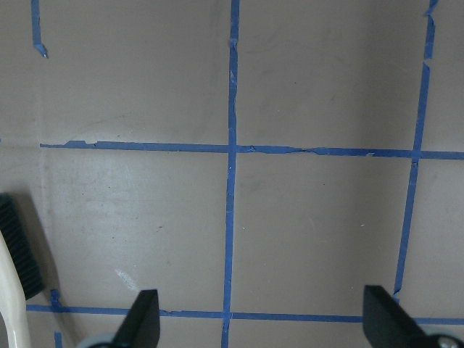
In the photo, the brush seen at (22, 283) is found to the left of the gripper.
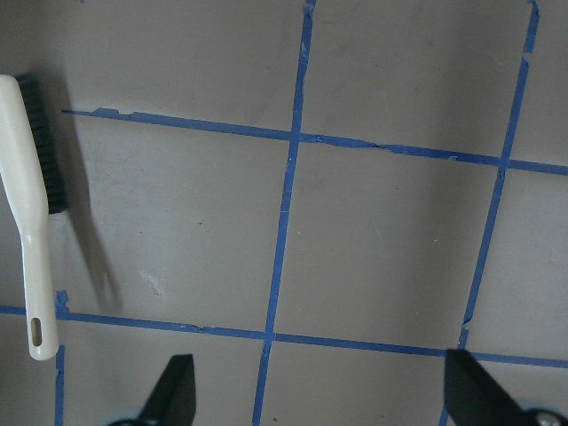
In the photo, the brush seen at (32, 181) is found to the left of the gripper.
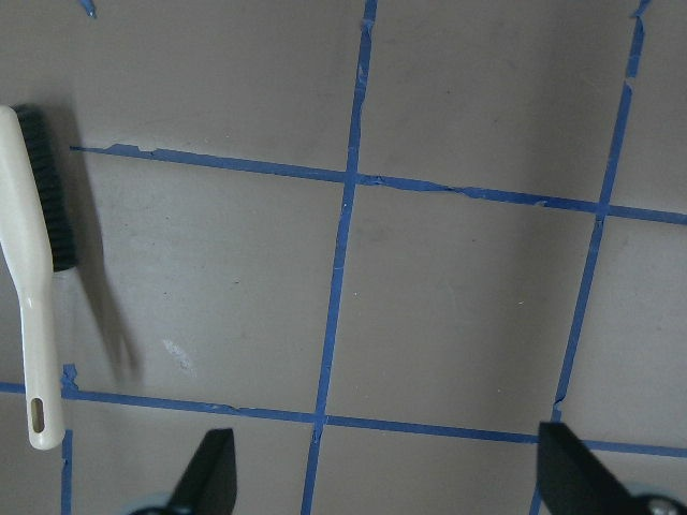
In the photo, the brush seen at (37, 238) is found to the left of the gripper.
